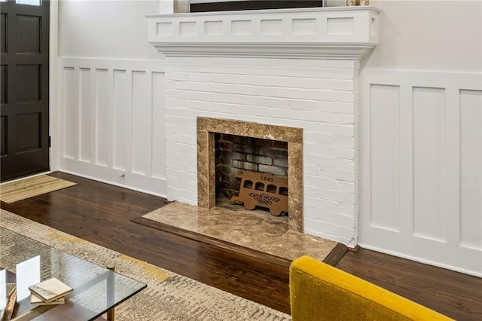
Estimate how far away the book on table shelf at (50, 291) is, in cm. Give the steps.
Edge pixels: (34, 297), (67, 284)
Real size ≈ 13.7 cm
Size in pixels = √((67 - 34)² + (297 - 284)²) = 35 px
Focal length ≈ 450 px
Distance = focal length × real size / size in pixels = 450 × 13.7 / 35 = 176.1 cm
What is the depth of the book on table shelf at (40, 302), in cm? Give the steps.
Edge pixels: (30, 299), (65, 302)
Real size ≈ 13.1 cm
Size in pixels = √((65 - 30)² + (302 - 299)²) = 35 px
Distance = focal length × real size / size in pixels = 450 × 13.1 / 35 = 168.4 cm
